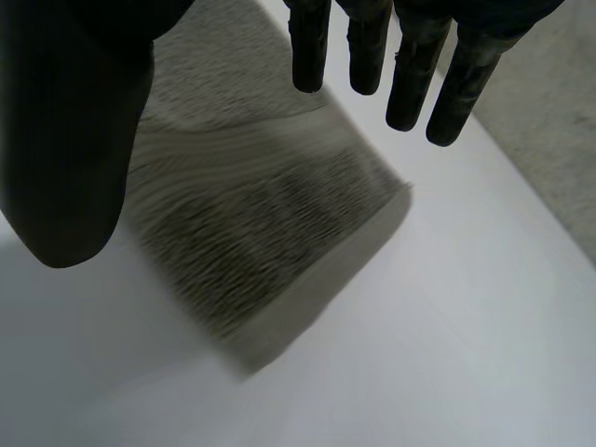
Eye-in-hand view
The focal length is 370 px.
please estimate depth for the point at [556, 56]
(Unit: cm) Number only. 51.9
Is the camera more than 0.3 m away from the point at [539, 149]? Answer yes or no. Yes.
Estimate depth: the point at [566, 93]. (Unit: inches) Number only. 20.7
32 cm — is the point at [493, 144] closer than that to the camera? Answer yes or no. No.
